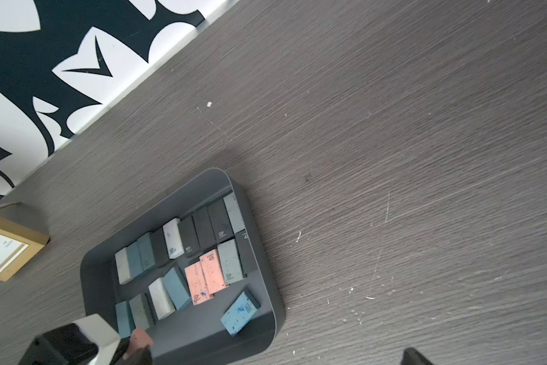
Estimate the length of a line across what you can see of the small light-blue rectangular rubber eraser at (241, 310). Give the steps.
Physical span ≈ 4.8 cm
Edges: (226, 329), (253, 297)
Span in pixels = √((253 − 226)² + (329 − 297)²) = 42 px
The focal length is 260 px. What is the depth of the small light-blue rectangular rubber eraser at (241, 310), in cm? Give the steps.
Distance from the camera = focal length × physical span ÷ span in pixels = 260 × 4.8 ÷ 42 = 29.7 cm
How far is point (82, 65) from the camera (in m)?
0.413
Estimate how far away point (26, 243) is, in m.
0.455
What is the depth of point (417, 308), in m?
0.227
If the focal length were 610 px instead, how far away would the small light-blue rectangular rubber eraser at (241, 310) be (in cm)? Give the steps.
Distance from the camera = focal length × physical span ÷ span in pixels = 610 × 4.8 ÷ 42 = 69.7 cm
